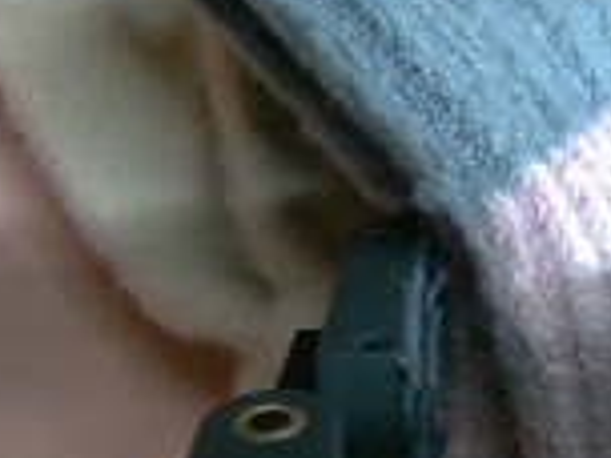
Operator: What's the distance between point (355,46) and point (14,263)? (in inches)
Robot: 4 inches
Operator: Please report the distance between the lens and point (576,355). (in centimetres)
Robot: 8 centimetres
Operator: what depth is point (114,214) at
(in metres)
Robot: 0.17 metres
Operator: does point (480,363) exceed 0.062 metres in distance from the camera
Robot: Yes
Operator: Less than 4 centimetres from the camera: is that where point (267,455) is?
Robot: No
